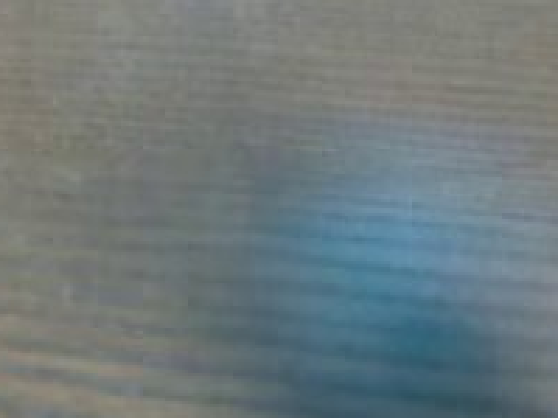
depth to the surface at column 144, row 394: 18.5 centimeters
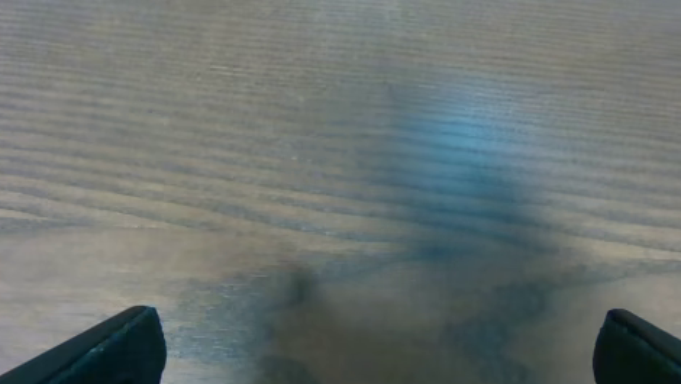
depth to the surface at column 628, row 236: 18.2 centimeters
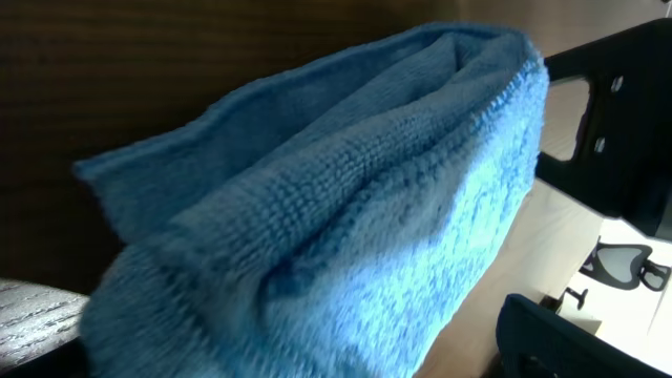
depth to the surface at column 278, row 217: 6.9 centimeters
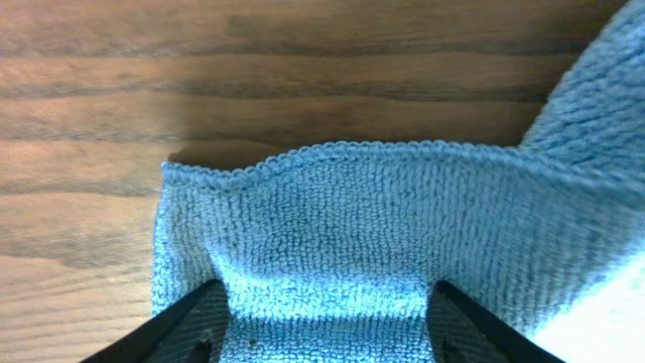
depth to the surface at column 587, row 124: 7.8 centimeters
